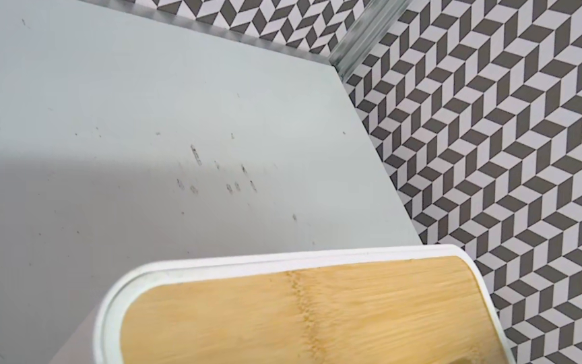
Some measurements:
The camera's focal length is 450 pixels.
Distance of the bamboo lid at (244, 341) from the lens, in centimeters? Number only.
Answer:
12
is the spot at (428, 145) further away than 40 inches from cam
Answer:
Nope.
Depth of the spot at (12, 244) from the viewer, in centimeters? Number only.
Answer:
30
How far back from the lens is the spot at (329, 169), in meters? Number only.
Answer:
0.61
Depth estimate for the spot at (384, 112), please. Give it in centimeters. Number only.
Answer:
74
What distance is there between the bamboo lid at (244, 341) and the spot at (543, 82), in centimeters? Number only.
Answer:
59
